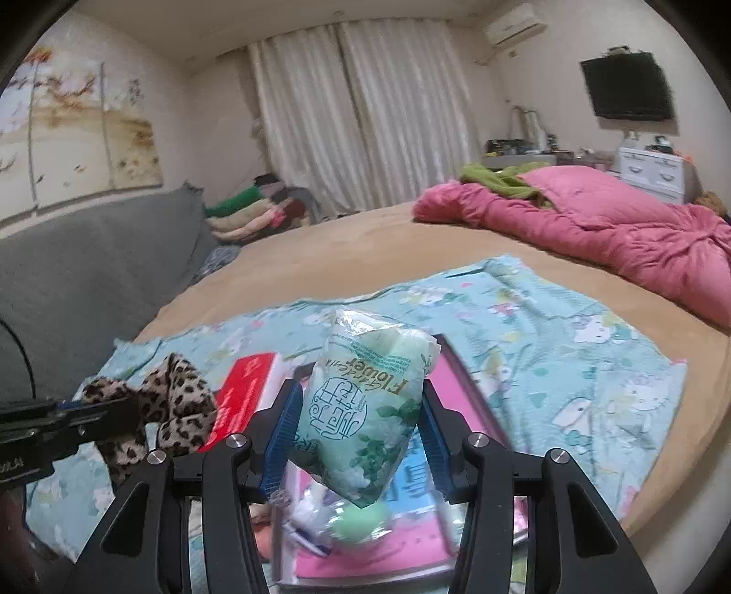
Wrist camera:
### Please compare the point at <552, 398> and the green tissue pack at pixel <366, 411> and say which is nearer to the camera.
The green tissue pack at pixel <366, 411> is nearer.

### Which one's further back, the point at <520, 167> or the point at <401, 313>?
Farther: the point at <520, 167>

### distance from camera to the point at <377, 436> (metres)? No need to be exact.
Its depth is about 0.10 metres.

